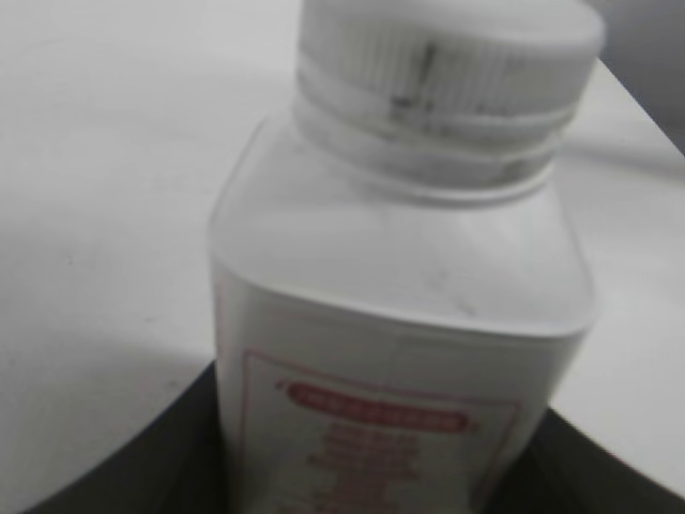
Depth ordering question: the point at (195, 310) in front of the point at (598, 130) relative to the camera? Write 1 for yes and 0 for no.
1
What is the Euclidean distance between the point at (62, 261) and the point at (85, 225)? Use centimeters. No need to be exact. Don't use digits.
two centimetres
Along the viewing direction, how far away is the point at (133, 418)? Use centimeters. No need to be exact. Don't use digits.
fourteen centimetres
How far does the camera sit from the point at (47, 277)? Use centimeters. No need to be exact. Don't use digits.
eighteen centimetres
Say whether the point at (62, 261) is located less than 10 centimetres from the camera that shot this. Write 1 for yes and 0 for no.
0
